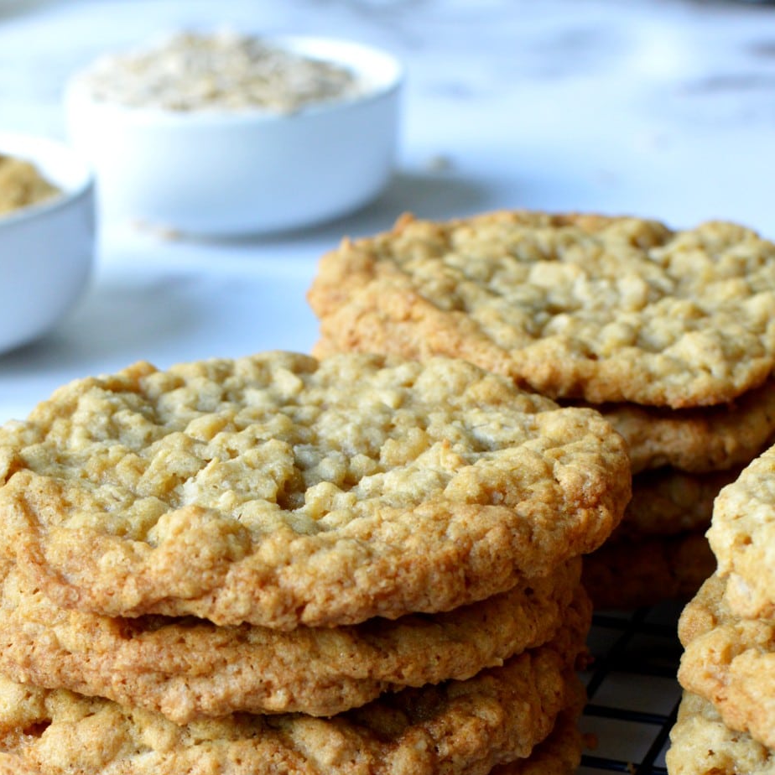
- Okay, and how long is the white ceramic bowl at (242, 154)?
- around 74 millimeters
